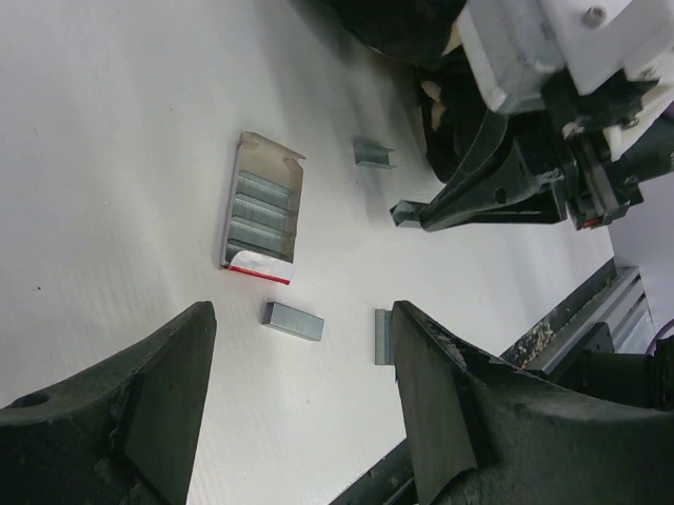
Camera distance of the point at x=44, y=321? Report lengths in mm. Just the number.
Answer: 169
Camera distance of the point at x=365, y=283? Report lengths in mm. Just the number.
Answer: 298
Camera distance of the point at x=464, y=473? Report lengths in mm. Just the number.
Answer: 84
